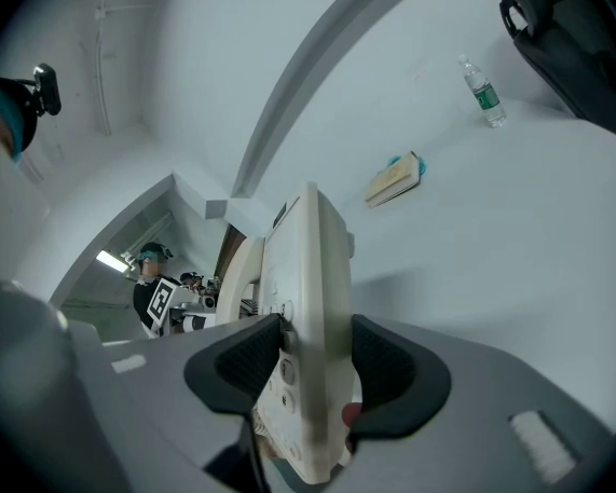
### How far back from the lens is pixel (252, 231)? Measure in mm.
1639 mm

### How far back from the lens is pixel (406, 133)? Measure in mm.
605 mm

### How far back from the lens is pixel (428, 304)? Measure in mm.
219 mm

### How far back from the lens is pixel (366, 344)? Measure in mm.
77 mm

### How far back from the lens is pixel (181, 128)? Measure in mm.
1037 mm

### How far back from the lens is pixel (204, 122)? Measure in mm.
923 mm

